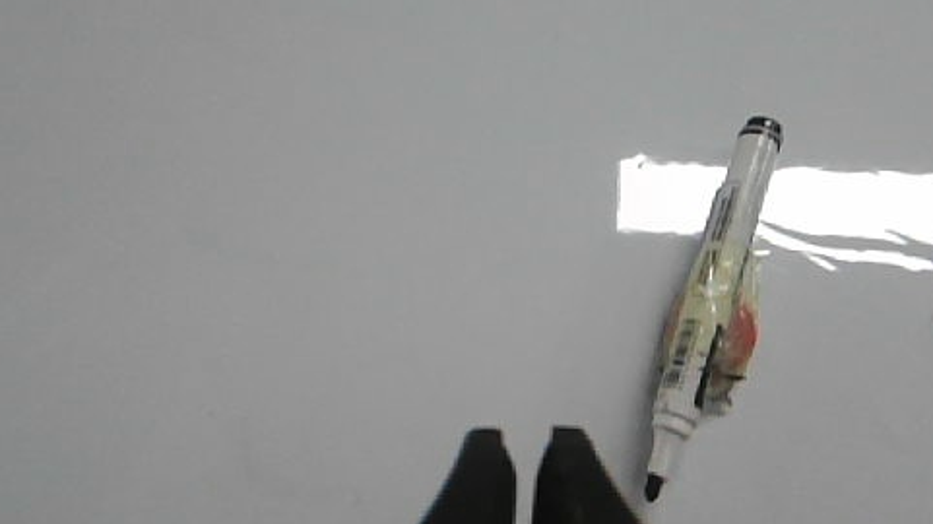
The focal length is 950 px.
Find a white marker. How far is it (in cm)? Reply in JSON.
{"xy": [710, 332], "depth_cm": 30.7}
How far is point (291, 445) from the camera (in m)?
0.315
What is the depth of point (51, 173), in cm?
35.7
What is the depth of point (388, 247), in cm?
34.7
